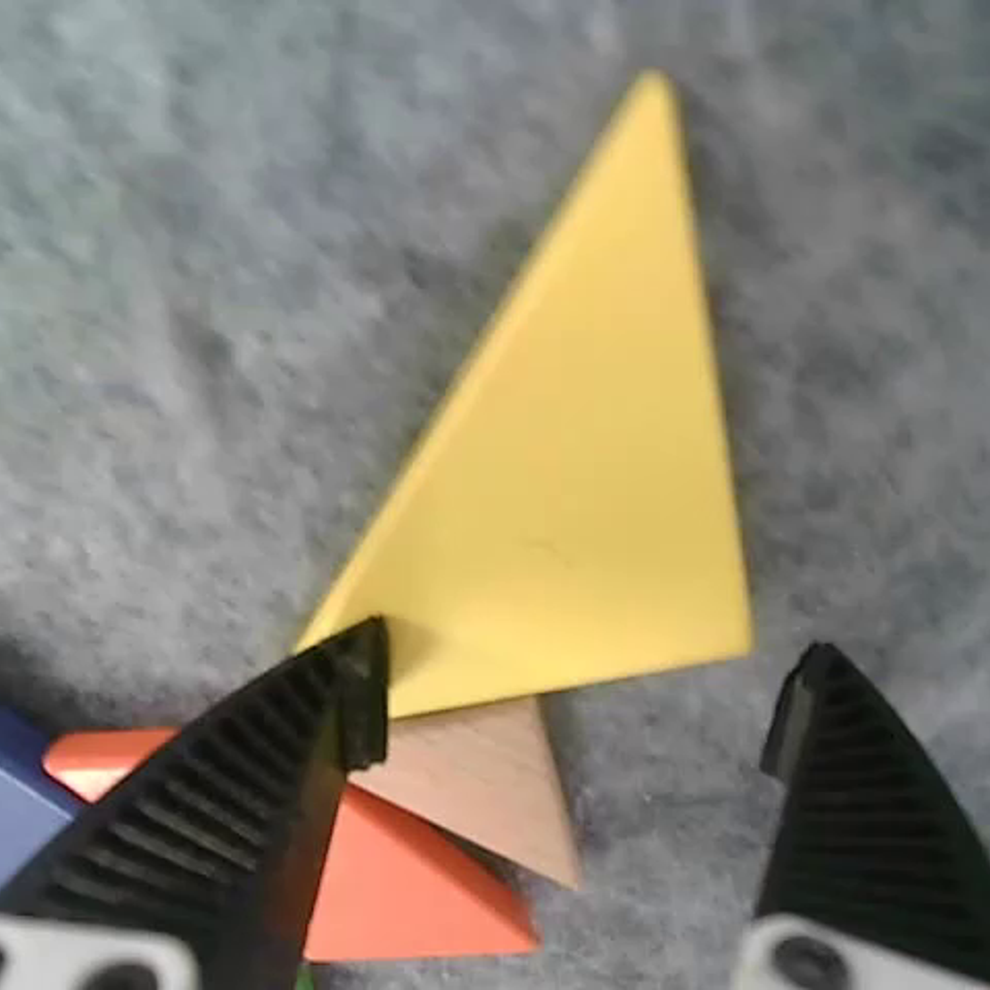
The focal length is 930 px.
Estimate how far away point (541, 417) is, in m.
0.109
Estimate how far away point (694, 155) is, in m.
0.103
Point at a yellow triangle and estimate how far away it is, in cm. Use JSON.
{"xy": [549, 547], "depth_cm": 11.5}
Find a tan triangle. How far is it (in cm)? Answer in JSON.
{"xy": [473, 772], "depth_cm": 12.7}
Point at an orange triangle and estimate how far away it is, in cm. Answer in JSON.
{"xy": [403, 896], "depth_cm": 13.6}
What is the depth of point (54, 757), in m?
0.131
